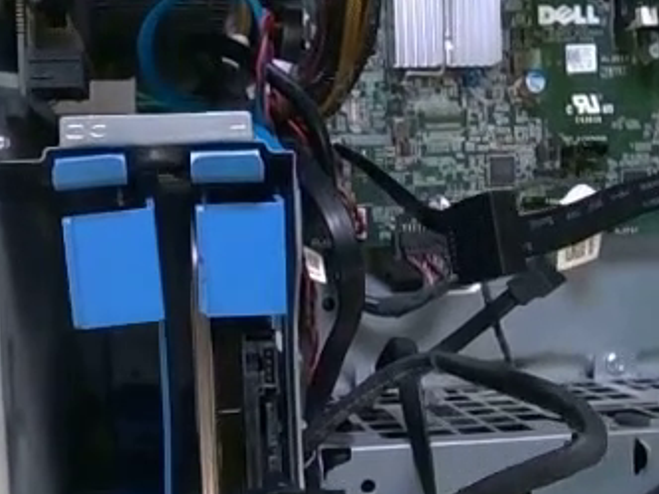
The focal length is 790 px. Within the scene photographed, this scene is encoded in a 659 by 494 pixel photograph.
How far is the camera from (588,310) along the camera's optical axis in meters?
0.357

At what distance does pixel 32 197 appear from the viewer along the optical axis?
7.36 inches

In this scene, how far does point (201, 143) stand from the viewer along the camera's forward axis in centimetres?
18.0

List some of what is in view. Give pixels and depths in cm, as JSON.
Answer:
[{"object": "blue-framed disk", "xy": [239, 258], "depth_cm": 18.1}]

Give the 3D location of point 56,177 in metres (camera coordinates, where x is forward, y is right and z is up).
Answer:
(0.168, -0.060, 0.015)

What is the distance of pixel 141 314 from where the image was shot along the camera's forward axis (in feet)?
0.579

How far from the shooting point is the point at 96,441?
0.306m

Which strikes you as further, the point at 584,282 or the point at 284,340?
the point at 584,282

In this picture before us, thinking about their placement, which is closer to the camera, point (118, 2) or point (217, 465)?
point (217, 465)

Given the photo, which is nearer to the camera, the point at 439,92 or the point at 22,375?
the point at 22,375

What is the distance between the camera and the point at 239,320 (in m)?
0.185

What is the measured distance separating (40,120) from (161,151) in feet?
0.123

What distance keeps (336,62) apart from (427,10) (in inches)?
3.31

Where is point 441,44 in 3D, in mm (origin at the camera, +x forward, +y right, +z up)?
(326, 44, 81)

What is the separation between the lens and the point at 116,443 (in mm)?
307

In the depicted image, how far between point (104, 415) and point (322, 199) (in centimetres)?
15.3

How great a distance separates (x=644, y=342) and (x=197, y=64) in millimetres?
233

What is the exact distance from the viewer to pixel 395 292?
326 millimetres
